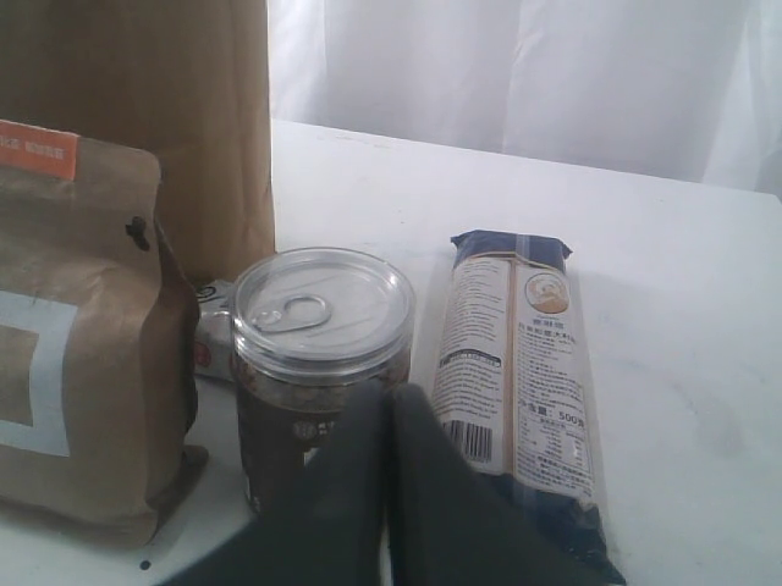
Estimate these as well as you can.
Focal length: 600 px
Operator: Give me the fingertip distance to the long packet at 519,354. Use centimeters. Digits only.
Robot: 27.1
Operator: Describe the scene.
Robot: Several packaged goods sit on a white surface in front of a pale, draped backdrop. Brown paper packaging is on the left, a clear-lidded container is near the middle, and a printed packet with dark blue ends lies to its right. A dark, blurry gripper shape reaches in from the bottom.
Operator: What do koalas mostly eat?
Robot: Eucalyptus leaves
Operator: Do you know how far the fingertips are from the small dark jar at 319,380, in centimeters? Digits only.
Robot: 12.0
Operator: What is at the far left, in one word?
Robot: Bag
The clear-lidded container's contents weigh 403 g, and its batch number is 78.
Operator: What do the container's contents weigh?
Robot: The container's contents weigh 403 g.
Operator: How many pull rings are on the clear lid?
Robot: There is one pull ring on the lid.
